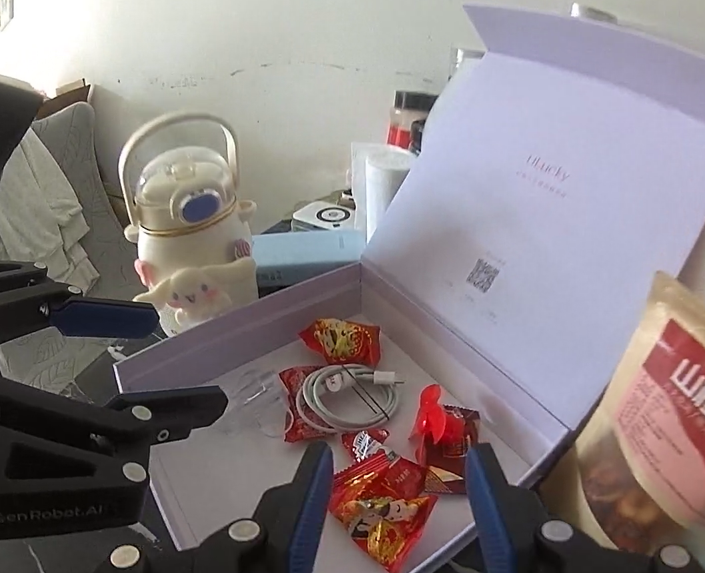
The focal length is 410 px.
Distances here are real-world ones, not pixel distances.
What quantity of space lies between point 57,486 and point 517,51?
379 millimetres

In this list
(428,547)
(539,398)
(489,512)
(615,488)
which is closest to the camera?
(489,512)

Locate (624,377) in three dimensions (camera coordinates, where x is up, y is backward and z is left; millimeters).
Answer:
(-42, -167, -135)

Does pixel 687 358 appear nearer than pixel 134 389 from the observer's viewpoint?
Yes

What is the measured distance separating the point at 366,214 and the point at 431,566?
0.358 metres

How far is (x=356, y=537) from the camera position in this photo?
0.208m

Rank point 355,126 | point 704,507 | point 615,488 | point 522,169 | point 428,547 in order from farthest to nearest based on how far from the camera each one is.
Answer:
point 355,126 > point 522,169 > point 428,547 > point 615,488 > point 704,507

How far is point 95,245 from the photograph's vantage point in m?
0.826

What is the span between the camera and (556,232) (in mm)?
242

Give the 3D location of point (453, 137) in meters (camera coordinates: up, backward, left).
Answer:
(0.124, -0.314, -0.079)

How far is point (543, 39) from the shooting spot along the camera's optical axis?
0.243 meters

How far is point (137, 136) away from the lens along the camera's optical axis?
0.248 metres

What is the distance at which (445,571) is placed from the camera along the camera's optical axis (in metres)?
0.197

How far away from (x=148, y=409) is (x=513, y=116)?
0.984 feet

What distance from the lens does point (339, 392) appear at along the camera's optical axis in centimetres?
29.8

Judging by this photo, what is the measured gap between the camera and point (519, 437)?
0.825 feet

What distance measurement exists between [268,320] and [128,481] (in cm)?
24.1

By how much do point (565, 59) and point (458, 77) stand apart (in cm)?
10.7

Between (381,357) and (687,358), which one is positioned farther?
(381,357)

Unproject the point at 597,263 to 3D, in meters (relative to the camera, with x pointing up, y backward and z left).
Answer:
(0.019, -0.219, -0.149)

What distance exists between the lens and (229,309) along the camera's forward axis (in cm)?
31.0

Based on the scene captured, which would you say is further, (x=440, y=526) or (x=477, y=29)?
(x=477, y=29)

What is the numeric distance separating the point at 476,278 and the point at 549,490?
0.155 meters
